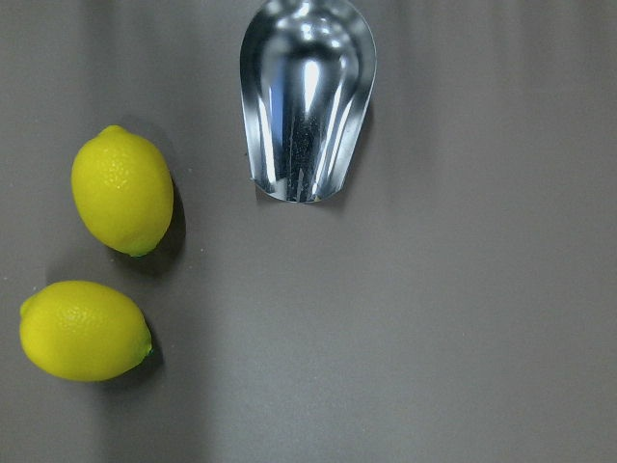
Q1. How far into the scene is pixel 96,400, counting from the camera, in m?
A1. 0.361 meters

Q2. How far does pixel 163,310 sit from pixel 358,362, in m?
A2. 0.164 meters

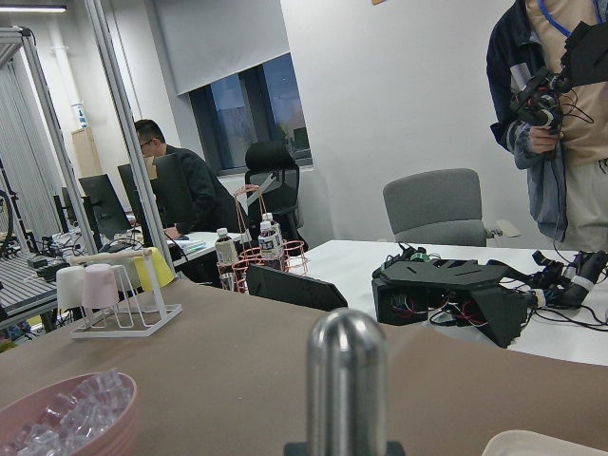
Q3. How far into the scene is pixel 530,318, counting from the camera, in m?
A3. 0.891 meters

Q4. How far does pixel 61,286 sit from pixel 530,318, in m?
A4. 1.003 meters

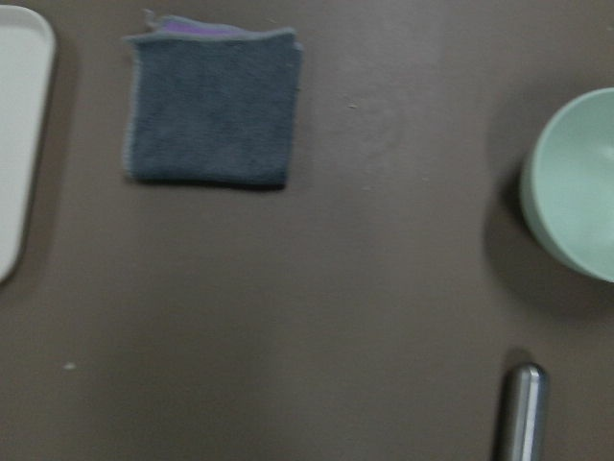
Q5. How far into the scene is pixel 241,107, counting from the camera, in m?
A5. 0.336 meters

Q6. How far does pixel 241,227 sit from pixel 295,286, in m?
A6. 0.060 meters

